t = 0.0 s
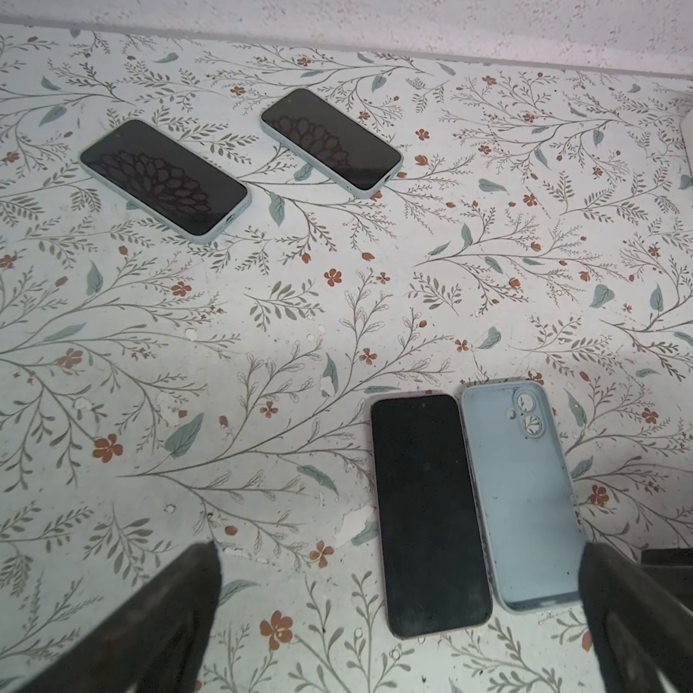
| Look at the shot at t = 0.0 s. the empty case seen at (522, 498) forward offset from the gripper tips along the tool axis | 15.1 cm. |
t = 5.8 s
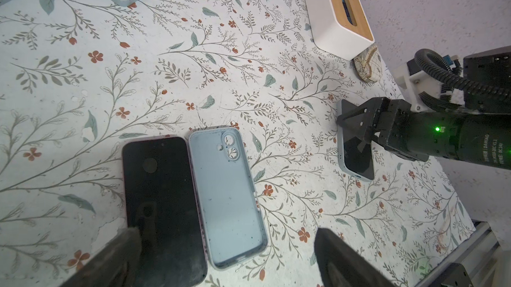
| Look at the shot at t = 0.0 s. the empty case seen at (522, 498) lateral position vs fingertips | Right by 9.6 cm. |
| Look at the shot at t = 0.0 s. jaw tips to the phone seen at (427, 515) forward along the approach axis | 13.3 cm. |
